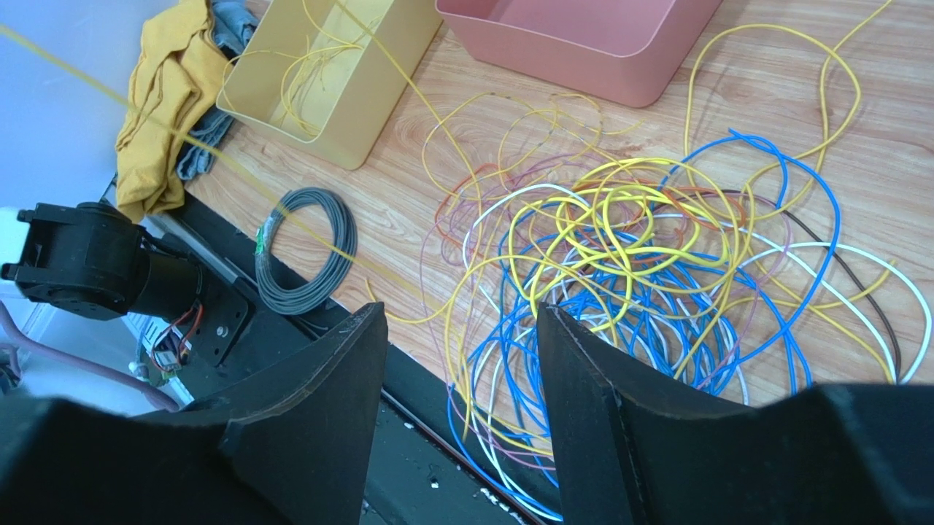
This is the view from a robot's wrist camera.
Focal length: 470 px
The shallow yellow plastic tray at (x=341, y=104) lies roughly 30.1cm from the fingertips.
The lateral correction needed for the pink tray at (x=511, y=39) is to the right.
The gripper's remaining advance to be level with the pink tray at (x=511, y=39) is 25.6cm.
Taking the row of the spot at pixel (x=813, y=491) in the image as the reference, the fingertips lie above it.
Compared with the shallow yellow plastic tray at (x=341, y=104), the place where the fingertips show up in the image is lower.
